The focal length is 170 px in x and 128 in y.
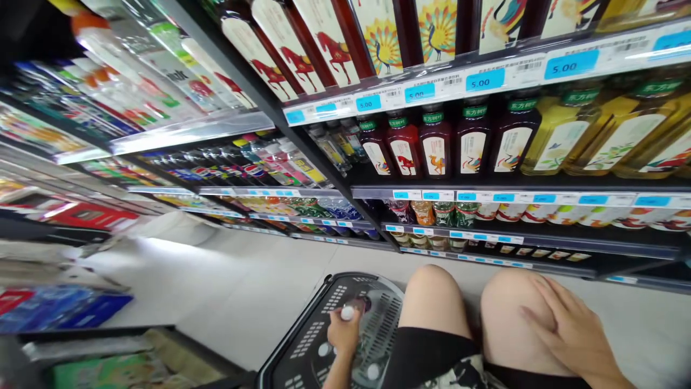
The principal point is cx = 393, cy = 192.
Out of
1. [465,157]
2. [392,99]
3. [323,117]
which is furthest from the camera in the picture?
[465,157]

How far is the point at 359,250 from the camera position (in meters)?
1.193

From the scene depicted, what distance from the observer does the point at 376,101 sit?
259 millimetres

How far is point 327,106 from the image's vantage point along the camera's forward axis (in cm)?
28.7

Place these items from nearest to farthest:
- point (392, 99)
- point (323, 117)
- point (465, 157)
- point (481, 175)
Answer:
point (392, 99) → point (323, 117) → point (465, 157) → point (481, 175)

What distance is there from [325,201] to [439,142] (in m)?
0.525

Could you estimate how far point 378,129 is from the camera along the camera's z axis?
1.289 ft

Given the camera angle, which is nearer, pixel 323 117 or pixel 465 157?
pixel 323 117

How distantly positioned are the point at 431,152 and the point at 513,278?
0.391m

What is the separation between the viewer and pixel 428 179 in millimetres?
500

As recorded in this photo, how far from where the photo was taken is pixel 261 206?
0.903 metres

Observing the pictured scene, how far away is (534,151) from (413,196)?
0.290 metres

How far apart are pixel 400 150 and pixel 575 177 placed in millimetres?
418

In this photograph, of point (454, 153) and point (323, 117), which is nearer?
point (323, 117)

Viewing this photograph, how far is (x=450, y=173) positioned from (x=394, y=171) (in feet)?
0.501

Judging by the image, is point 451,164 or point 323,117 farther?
point 451,164

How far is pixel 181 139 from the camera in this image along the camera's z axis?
1.501 feet

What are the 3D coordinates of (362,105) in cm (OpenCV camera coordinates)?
(-4.8, -17.9, 26.7)

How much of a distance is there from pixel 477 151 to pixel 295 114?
37.0cm

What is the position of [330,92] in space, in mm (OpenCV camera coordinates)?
(-100, -212, 273)

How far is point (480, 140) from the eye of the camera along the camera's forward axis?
343mm

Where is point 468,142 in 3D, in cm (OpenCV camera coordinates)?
(15.4, -13.6, 35.1)

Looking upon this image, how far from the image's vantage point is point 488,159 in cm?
39.5
